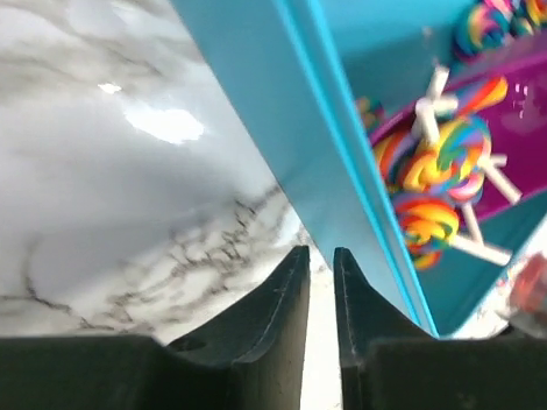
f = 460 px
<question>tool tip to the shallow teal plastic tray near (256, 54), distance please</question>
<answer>2.7 inches</answer>
